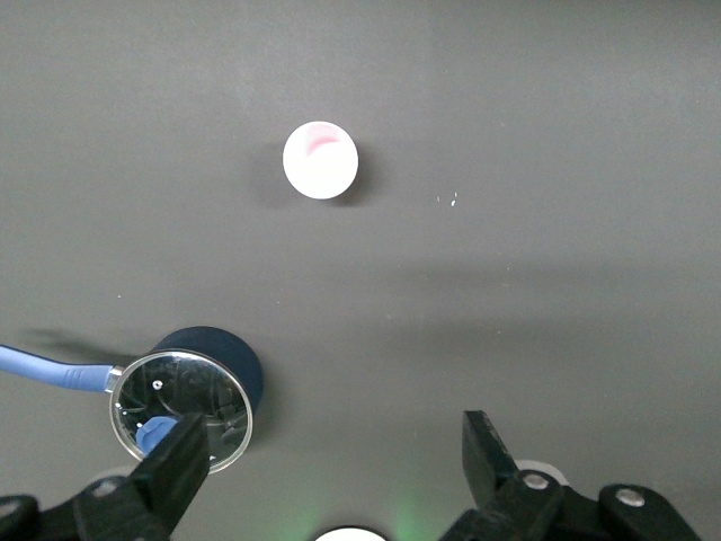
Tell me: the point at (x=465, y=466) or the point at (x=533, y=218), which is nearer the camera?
The point at (x=465, y=466).
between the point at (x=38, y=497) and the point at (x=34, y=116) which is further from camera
The point at (x=38, y=497).
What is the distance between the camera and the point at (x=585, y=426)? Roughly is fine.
24 in.
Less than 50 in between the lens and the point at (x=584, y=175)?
Yes.
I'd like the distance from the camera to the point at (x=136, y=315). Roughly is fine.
23 in.
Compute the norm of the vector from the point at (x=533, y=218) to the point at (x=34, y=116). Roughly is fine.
24 in.
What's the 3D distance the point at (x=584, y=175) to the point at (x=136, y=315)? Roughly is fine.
23 in.
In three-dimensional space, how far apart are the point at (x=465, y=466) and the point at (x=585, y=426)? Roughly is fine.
22 in.
